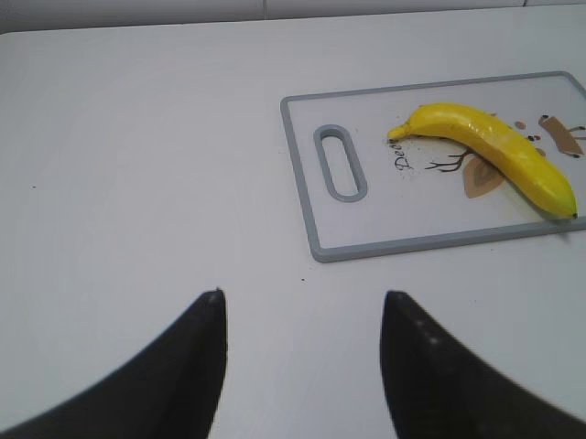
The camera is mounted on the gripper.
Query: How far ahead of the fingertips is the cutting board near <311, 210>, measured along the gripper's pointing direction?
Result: About 29.3cm.
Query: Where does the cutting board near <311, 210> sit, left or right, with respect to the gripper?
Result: Right, I think.
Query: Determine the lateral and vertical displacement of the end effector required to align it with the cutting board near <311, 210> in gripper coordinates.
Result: The gripper should go 1.1cm right and 7.9cm down.
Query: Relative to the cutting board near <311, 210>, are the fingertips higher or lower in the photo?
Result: The fingertips are lower in the photo.
